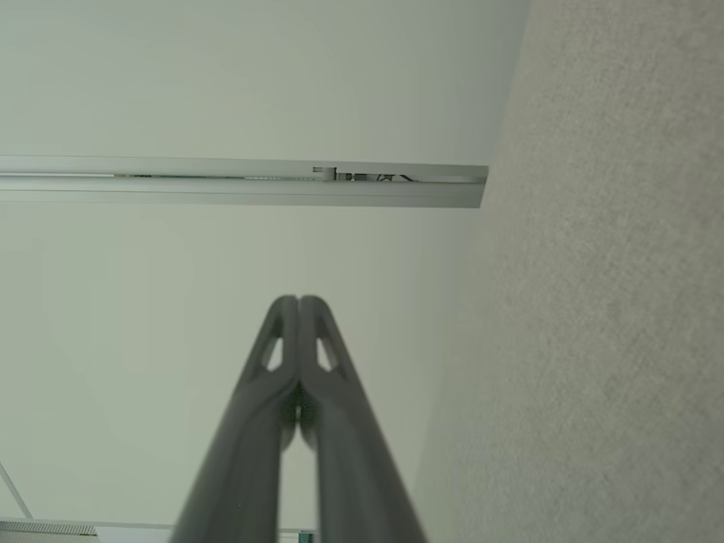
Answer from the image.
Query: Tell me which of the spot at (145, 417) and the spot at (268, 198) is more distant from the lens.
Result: the spot at (145, 417)
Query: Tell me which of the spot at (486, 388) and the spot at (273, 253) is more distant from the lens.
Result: the spot at (273, 253)
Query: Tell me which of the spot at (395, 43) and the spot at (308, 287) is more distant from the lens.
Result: the spot at (308, 287)
